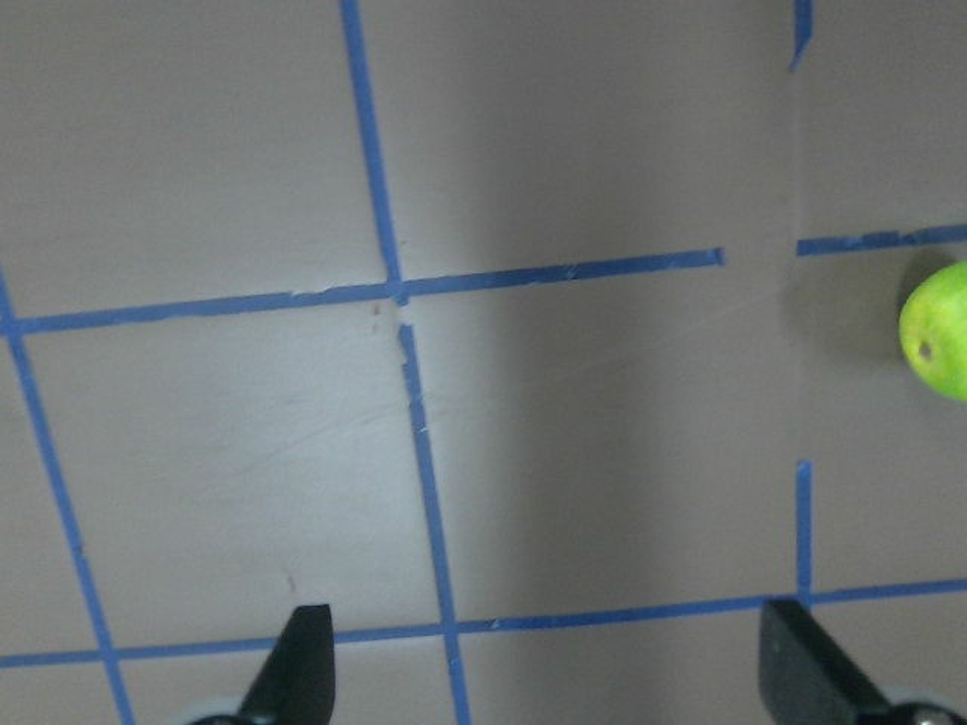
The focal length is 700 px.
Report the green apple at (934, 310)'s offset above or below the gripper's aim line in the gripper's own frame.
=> up by 62 mm
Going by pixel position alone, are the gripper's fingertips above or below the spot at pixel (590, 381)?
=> below
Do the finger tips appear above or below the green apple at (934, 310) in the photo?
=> below
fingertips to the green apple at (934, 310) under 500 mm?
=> yes
